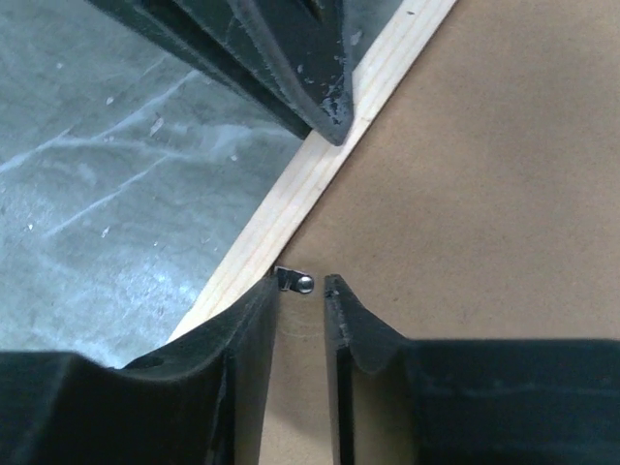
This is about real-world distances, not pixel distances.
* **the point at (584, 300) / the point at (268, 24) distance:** 14.5 cm
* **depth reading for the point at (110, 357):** 16.7 cm
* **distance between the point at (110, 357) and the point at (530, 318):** 16.2 cm
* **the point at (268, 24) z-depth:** 9.6 cm
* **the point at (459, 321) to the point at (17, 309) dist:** 17.1 cm
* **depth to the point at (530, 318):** 15.4 cm
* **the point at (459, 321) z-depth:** 15.5 cm
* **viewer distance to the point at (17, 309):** 16.6 cm
